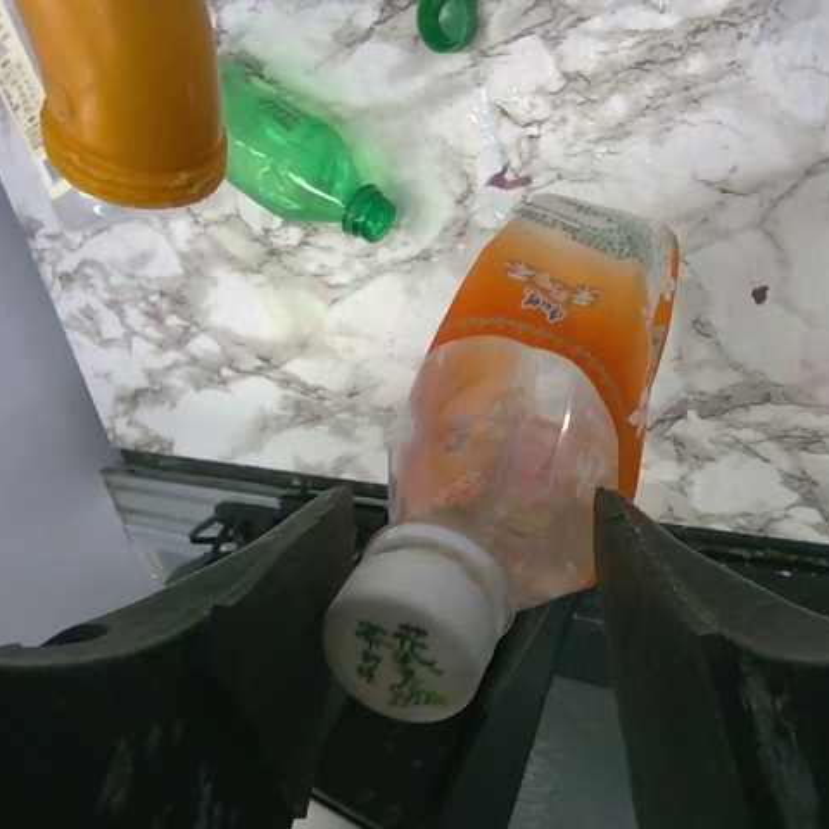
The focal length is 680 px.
**Question:** To avoid crossing, the arm entering from the image's right edge should take which object, the white cap near x=411, y=629 or the orange bottle near x=132, y=113?
**Answer:** the white cap

**Question:** In the camera image, the white cap near x=411, y=629 is present on which side of the orange bottle near x=132, y=113: right or left?
**Answer:** right

**Question:** Which has less clearance from the photo's bottom edge, the white cap near x=411, y=629 or the orange bottle near x=132, y=113?
**Answer:** the white cap

**Question:** Rejecting the object shown lower in the frame, which of the slim green bottle near x=292, y=164 or the white cap near x=411, y=629 would be chosen?
**Answer:** the slim green bottle

**Question:** Were both items moved onto the same ray from the camera without changing their distances, which would be the occluder, the slim green bottle near x=292, y=164 or the white cap near x=411, y=629?
**Answer:** the white cap

**Question:** Which direction, right or left, in the camera's frame, would you tell someone to slide the slim green bottle near x=292, y=164 so it sits level with the gripper side to side?
**Answer:** right

